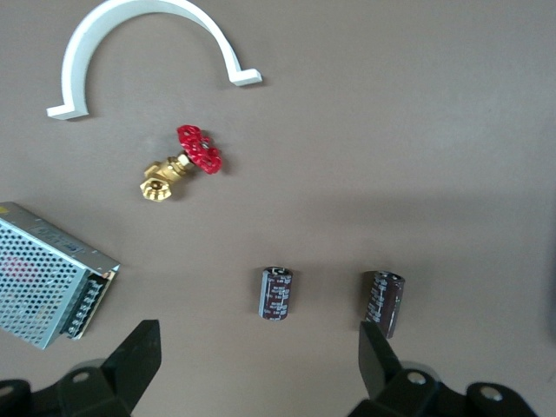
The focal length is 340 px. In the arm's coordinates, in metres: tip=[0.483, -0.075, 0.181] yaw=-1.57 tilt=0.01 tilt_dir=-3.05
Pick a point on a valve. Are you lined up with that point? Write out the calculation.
Valve: pixel (178, 169)
Spot straight below the gripper: (270, 254)
Error right in the picture ≈ -0.082 m
Error up in the picture ≈ 0.088 m
Picture right, in the arm's axes = (cos(yaw), sin(yaw)) = (cos(-1.57), sin(-1.57)) = (0.001, -1.000)
Picture up, in the arm's axes = (-sin(yaw), cos(yaw)) = (1.000, 0.001)
Move = error right · picture right + error up · picture up = -0.082 · (0.001, -1.000) + 0.088 · (1.000, 0.001) = (0.088, 0.082) m
New position = tip + move = (0.483, -0.075) + (0.088, 0.082) = (0.571, 0.007) m
Distance to move = √(0.088² + 0.082²) = 0.120 m
Lined up (within 0.02 m)? 0.120 ≥ 0.02, so no
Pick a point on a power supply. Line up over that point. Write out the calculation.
Power supply: pixel (43, 269)
Spot straight below the gripper: (270, 254)
Error right in the picture ≈ -0.218 m
Error up in the picture ≈ -0.004 m
Picture right, in the arm's axes = (cos(yaw), sin(yaw)) = (cos(-1.57), sin(-1.57)) = (0.001, -1.000)
Picture up, in the arm's axes = (-sin(yaw), cos(yaw)) = (1.000, 0.001)
Move = error right · picture right + error up · picture up = -0.218 · (0.001, -1.000) + (-0.004) · (1.000, 0.001) = (-0.004, 0.218) m
New position = tip + move = (0.483, -0.075) + (-0.004, 0.218) = (0.479, 0.143) m
Distance to move = √((-0.004)² + 0.218²) = 0.218 m
Lined up before moving (within 0.02 m)? 0.218 ≥ 0.02, so no
